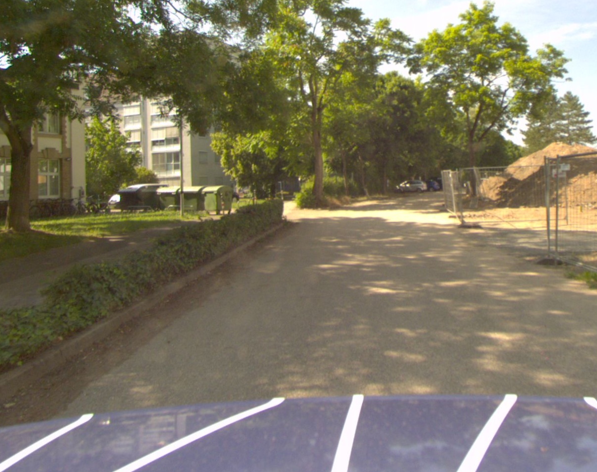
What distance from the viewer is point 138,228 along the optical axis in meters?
16.6

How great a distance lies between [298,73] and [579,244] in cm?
1582

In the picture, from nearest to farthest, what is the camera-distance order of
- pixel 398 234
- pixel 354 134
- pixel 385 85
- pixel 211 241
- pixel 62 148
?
pixel 211 241, pixel 398 234, pixel 354 134, pixel 62 148, pixel 385 85

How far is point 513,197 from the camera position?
2385cm

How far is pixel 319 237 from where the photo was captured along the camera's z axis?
14192 mm

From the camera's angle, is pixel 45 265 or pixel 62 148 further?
pixel 62 148

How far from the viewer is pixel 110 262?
9965mm

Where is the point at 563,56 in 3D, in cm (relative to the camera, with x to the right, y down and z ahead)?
(1454, -968, 2195)

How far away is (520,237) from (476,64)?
13442mm

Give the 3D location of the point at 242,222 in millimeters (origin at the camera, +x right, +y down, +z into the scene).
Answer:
(-1340, -398, 12019)

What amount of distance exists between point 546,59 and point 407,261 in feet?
63.0

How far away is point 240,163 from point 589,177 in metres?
28.1

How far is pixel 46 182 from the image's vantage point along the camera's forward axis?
2700 cm

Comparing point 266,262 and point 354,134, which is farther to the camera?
point 354,134

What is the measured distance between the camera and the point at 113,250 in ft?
37.2

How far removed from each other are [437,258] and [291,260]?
326cm

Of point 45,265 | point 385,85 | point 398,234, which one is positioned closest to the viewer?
point 45,265

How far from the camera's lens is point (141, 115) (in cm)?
5766

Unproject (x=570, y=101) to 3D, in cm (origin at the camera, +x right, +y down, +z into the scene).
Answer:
(4776, -2300, 7090)

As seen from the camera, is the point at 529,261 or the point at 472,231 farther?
the point at 472,231

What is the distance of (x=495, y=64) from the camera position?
2155cm

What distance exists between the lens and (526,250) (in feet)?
34.3

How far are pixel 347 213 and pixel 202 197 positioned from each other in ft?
24.1
